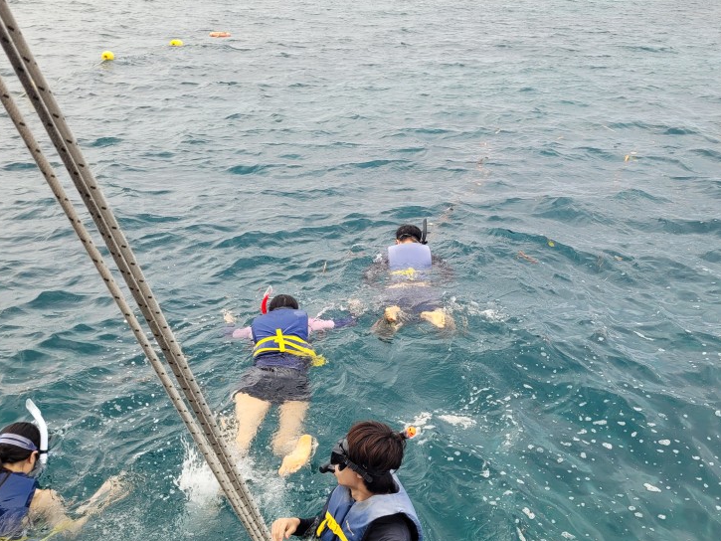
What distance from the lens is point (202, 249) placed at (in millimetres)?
10818

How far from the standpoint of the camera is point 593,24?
4667 centimetres

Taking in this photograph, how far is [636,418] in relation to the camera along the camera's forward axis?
252 inches

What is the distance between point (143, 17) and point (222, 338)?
40.9 metres

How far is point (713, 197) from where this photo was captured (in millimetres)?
12314

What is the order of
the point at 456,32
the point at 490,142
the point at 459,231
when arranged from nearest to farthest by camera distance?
the point at 459,231 < the point at 490,142 < the point at 456,32

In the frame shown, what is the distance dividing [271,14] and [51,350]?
44668mm

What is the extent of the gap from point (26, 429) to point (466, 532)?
3.80m

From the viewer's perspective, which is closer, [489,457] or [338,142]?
[489,457]

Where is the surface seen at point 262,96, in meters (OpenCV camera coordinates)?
(-3.67, -6.53, 22.51)

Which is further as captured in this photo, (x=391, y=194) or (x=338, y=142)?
(x=338, y=142)

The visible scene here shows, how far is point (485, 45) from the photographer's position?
114 feet

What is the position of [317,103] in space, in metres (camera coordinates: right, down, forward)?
(-1.52, -6.05, 21.56)

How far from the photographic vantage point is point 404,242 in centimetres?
915

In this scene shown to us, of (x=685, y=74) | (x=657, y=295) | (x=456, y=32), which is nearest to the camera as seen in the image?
(x=657, y=295)

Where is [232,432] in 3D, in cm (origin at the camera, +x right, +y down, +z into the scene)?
(-135, 172, 621)

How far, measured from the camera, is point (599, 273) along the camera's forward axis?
376 inches

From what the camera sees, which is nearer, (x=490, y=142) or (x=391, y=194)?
(x=391, y=194)

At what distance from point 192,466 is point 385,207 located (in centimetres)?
776

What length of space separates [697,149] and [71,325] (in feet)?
51.8

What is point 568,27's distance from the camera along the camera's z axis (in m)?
44.3

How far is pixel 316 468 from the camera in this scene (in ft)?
19.2

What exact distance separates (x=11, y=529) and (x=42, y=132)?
14.7m
